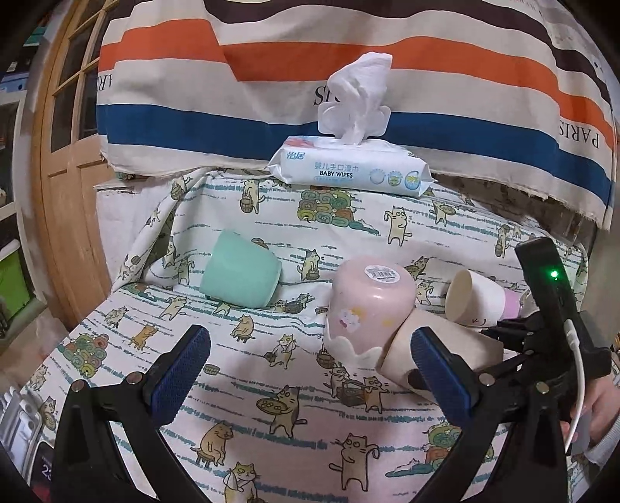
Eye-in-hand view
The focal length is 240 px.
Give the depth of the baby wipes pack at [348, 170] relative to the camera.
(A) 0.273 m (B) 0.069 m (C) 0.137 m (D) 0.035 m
(A)
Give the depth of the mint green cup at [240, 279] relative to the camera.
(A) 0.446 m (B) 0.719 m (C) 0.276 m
(C)
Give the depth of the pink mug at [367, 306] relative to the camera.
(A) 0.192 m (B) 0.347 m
(A)
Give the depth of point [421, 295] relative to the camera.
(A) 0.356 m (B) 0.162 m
(A)
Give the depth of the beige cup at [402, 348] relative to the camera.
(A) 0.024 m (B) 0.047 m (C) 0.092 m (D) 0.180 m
(D)
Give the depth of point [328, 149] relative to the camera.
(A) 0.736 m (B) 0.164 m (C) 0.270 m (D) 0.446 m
(C)
